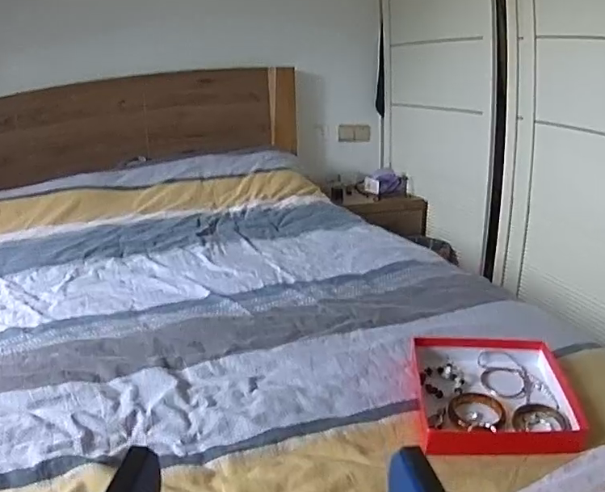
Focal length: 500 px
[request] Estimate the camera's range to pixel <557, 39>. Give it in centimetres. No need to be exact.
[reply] about 138 centimetres
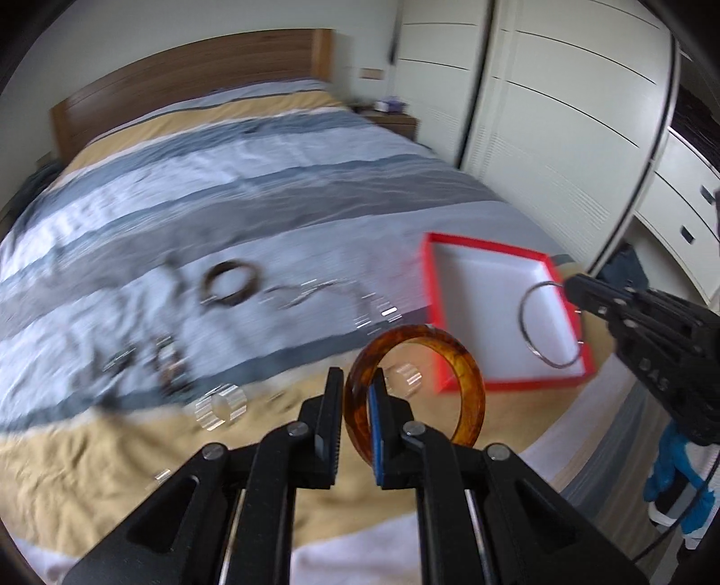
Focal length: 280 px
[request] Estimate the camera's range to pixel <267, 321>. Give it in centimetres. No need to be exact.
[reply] about 28 centimetres
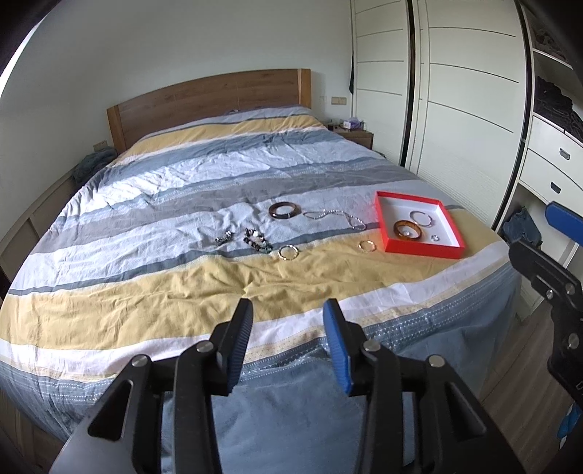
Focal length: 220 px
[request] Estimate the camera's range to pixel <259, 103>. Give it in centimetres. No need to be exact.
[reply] about 165 centimetres
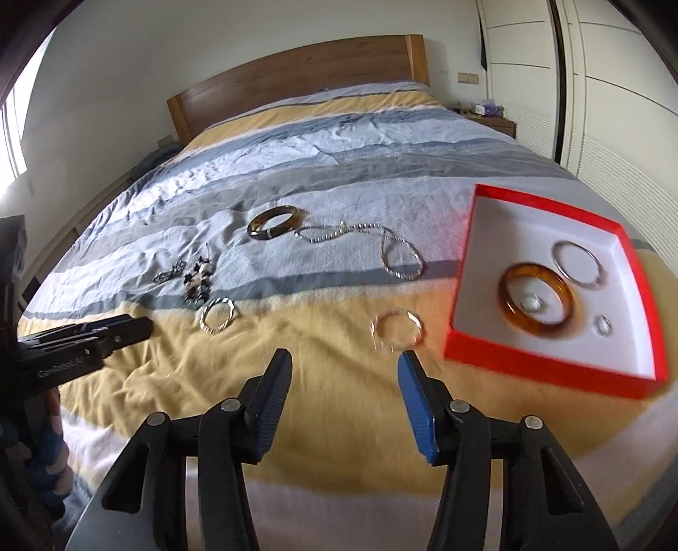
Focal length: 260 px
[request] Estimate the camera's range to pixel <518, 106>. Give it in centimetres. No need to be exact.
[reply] about 105 centimetres
